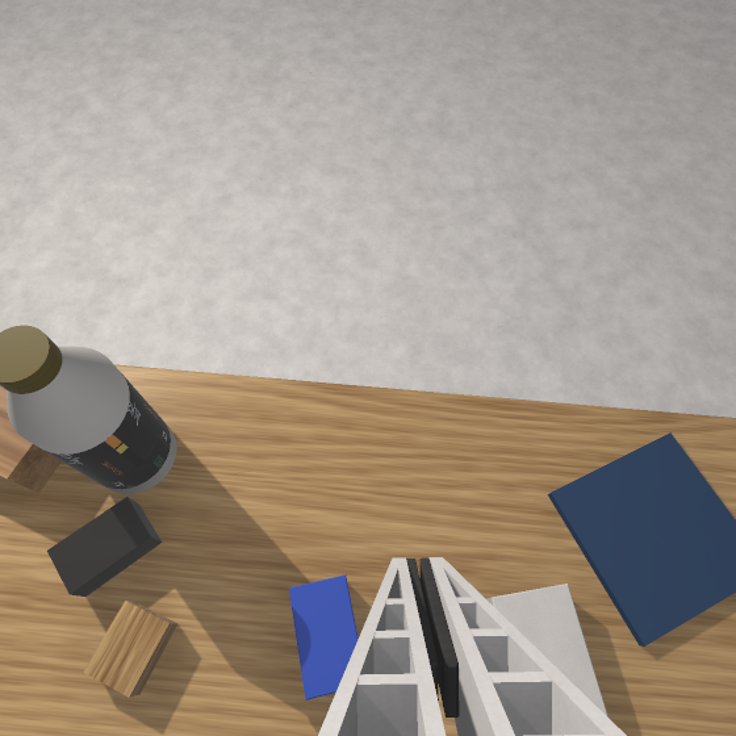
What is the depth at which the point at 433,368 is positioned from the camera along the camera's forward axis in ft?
4.879

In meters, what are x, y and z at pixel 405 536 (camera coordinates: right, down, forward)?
(0.025, 0.115, 0.372)

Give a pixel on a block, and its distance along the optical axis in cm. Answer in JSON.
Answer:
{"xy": [323, 632], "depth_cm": 30.5}

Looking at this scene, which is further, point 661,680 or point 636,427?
point 636,427

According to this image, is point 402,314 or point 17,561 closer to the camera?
point 17,561

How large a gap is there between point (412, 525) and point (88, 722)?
0.225 m

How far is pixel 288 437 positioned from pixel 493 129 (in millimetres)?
1808

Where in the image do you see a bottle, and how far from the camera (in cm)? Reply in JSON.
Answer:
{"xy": [83, 412], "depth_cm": 28.0}

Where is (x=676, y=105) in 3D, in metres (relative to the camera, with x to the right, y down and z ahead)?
(1.113, -0.947, 1.978)

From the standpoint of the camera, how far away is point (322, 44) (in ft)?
6.838

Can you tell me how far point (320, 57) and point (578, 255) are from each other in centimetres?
122.3

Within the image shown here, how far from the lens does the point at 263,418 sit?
1.336 ft

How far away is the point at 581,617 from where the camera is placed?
13.89 inches

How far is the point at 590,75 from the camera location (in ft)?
6.693

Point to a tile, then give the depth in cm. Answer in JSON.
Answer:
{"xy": [653, 536], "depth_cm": 36.9}

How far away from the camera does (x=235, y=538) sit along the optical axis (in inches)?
14.53

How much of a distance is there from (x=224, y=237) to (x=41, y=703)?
1.490 m

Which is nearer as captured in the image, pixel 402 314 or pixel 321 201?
pixel 402 314

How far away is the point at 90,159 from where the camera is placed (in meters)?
1.794

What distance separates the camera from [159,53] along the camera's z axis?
2038 millimetres
